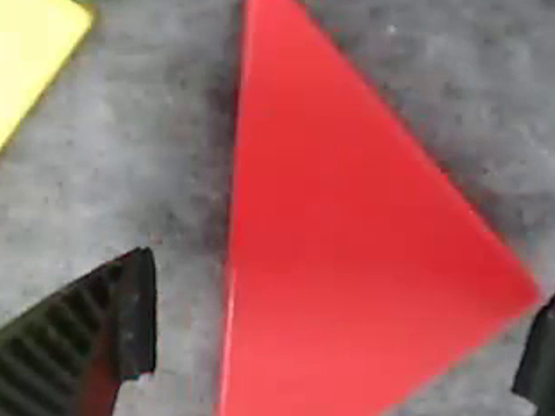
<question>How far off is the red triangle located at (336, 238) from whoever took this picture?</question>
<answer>~0.123 m</answer>
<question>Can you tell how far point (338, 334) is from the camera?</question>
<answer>~0.128 m</answer>
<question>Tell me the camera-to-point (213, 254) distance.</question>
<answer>~0.131 m</answer>
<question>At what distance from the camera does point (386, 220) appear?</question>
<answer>~0.122 m</answer>
